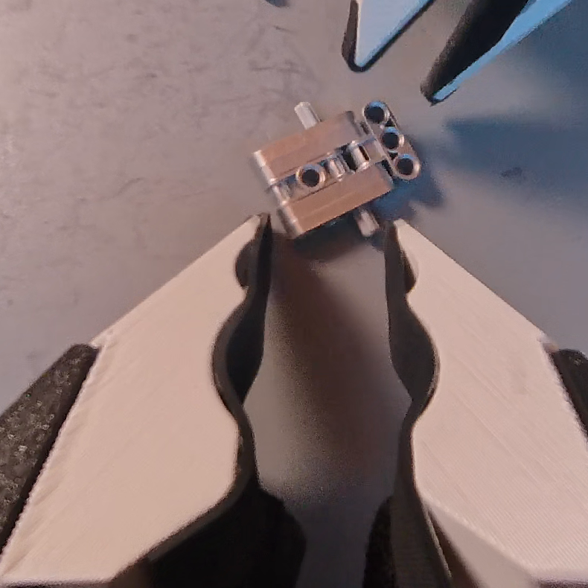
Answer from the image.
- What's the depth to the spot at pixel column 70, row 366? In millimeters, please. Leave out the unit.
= 94
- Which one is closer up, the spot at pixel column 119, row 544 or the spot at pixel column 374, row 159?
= spot at pixel column 119, row 544
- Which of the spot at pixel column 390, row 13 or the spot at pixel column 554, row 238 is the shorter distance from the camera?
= spot at pixel column 390, row 13
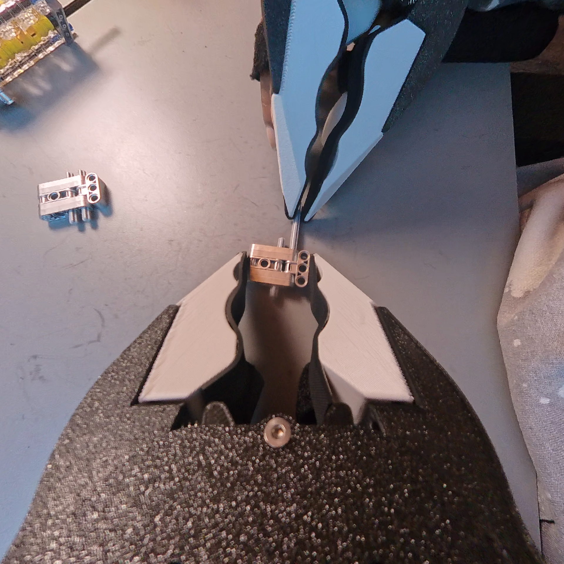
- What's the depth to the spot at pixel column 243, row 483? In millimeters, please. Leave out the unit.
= 45
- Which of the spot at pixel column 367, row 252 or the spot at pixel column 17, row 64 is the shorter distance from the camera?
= spot at pixel column 367, row 252
